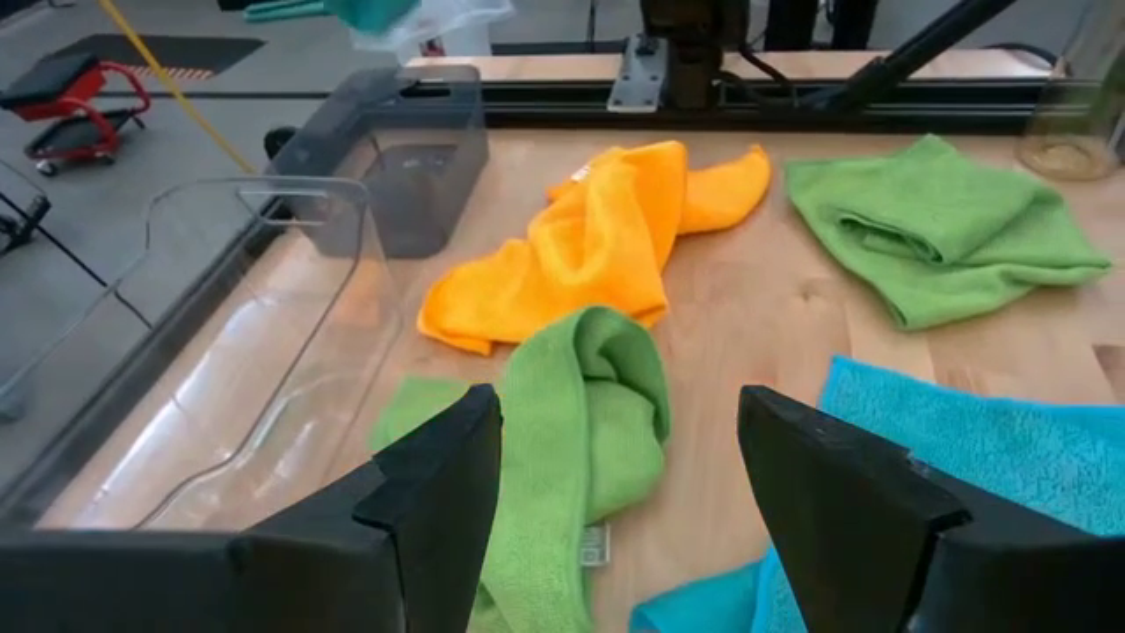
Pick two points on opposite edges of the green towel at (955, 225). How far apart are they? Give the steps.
Real span ~ 17.3 cm
Edges: (828, 250), (1065, 205)
Apparent span = sqrt((1065 - 828)**2 + (250 - 205)**2) = 241 px
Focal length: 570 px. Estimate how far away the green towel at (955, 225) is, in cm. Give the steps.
Distance = focal length * real span / apparent span = 570 * 17.3 / 241 = 40.9 cm
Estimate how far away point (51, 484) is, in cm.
35.9
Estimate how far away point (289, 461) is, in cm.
36.1
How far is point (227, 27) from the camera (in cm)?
366.6
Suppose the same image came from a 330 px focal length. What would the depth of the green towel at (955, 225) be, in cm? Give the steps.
Distance = focal length * real span / apparent span = 330 * 17.3 / 241 = 23.7 cm
